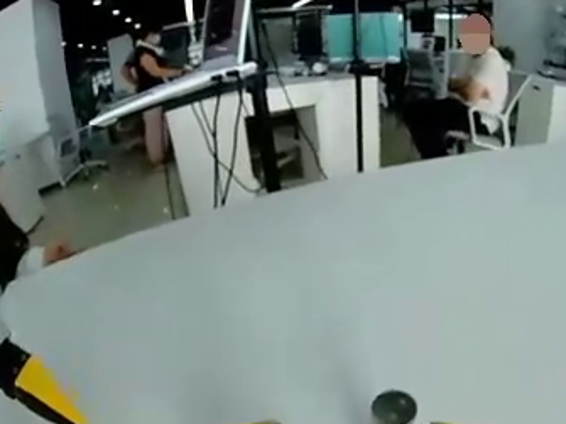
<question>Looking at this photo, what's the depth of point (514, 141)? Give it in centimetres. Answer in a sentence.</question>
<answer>Point (514, 141) is at a depth of 286.4 centimetres.</answer>
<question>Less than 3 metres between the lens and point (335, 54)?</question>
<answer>yep</answer>
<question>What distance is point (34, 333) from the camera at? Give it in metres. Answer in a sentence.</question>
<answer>Seen from the camera, point (34, 333) lies at a depth of 0.298 metres.</answer>
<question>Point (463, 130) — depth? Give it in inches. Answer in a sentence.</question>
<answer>In this image, the depth of point (463, 130) is roughly 82.8 inches.</answer>
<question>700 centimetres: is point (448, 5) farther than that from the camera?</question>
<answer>nope</answer>
